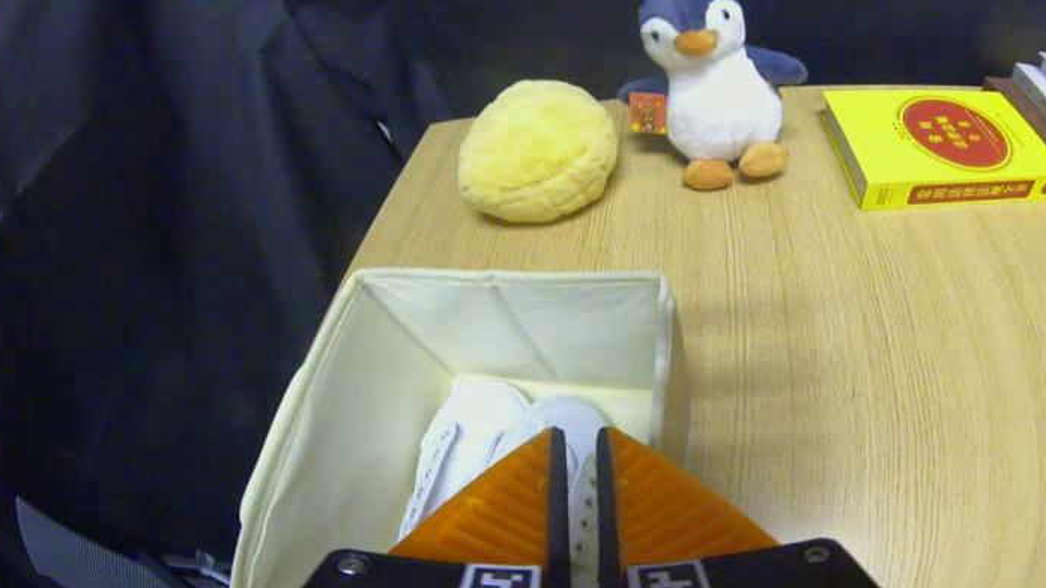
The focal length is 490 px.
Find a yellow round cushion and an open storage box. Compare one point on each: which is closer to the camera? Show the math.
Yellow round cushion: pixel (537, 149), depth ≈ 43.6 cm
Open storage box: pixel (376, 382), depth ≈ 27.9 cm
Compare the depths: 27.9 < 43.6
Closer to the camera: open storage box
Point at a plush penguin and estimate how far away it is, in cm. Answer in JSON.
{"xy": [710, 84], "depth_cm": 43.2}
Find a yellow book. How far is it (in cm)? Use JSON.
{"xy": [940, 145], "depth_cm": 39.8}
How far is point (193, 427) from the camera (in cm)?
59.1
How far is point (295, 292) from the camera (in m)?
0.815
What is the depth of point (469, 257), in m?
0.504
